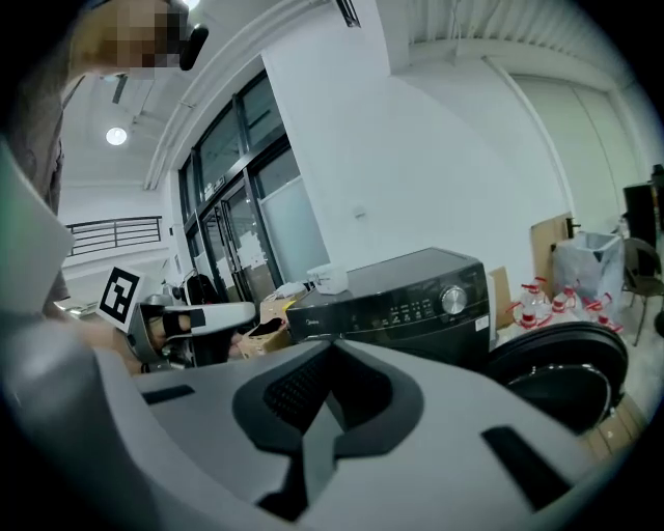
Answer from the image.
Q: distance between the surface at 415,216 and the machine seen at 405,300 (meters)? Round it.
~0.93 m
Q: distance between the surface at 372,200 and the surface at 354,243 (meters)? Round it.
~0.37 m
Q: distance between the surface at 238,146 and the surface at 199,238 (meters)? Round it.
~2.11 m
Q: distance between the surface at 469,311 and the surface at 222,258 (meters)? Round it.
~3.21 m
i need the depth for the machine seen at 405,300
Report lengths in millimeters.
~343 mm
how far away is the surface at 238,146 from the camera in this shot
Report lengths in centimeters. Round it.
~200 cm
